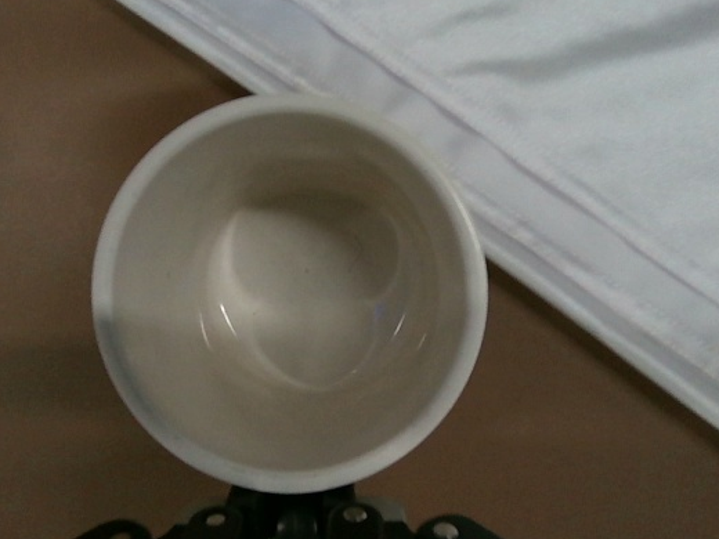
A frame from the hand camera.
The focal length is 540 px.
From the look of it, the spot at x=520, y=100 is 230 millimeters from the camera.
In camera coordinates, the spot at x=253, y=459 has a depth of 132 millimeters.
Looking at the mug located at x=289, y=290 and the spot at x=187, y=217, the one further back is the mug located at x=289, y=290.
Straight-line distance, the spot at x=253, y=459 to the mug located at x=289, y=290: 75 millimeters.
The z-distance from the camera to the spot at x=473, y=65 is 229 millimeters.
Between the spot at x=421, y=404 and the spot at x=191, y=272, the object deeper in the scene is the spot at x=191, y=272.
The spot at x=602, y=130 lies at roughly 230 millimeters from the camera.
